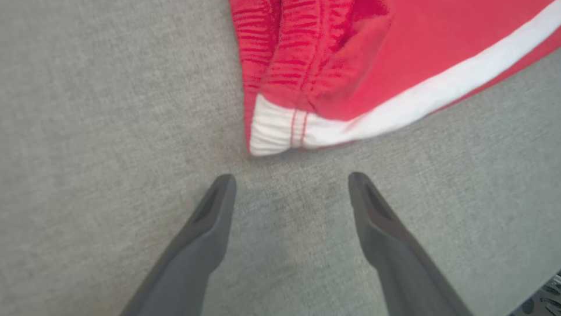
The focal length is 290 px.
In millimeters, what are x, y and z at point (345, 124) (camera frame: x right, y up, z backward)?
(25, 13, -109)

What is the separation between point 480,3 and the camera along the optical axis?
0.143m

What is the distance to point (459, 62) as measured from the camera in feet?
0.441

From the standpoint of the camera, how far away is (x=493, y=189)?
5.63 inches

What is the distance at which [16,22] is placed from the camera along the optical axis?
104 millimetres

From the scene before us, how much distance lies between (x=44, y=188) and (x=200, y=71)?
0.221 feet

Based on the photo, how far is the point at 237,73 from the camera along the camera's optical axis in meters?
0.118

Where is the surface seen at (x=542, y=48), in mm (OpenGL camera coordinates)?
(151, 63, -150)

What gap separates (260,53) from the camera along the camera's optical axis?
0.111 meters

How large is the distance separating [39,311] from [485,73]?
21.0 centimetres

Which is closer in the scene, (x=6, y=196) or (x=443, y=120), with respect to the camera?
(x=6, y=196)

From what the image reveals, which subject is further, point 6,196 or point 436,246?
point 436,246

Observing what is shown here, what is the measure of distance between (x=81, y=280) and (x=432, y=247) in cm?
14.2

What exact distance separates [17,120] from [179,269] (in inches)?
3.32

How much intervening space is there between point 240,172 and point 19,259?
0.078 m

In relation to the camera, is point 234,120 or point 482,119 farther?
point 482,119

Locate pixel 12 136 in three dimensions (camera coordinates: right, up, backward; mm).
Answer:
(-92, 7, -100)

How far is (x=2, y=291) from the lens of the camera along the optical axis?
9.6 centimetres

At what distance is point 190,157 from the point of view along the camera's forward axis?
111mm

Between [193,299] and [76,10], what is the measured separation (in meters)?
0.113

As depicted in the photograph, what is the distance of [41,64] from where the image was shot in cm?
10.4
